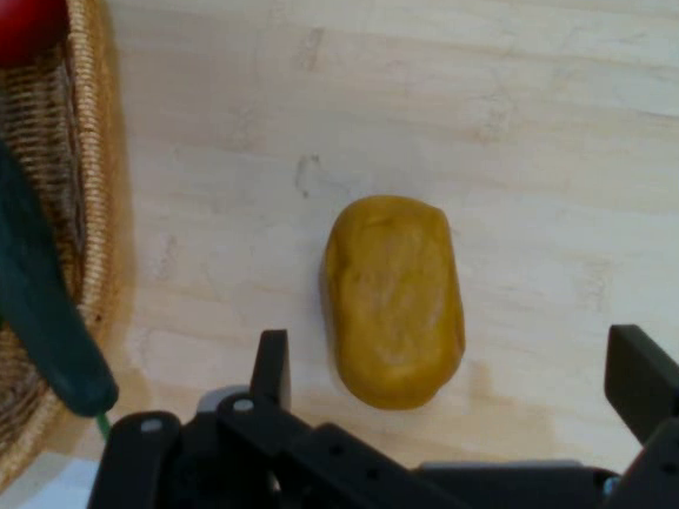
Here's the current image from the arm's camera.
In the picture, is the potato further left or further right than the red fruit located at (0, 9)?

Right

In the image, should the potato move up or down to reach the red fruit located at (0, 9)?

Up

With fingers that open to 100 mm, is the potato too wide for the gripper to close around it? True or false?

False

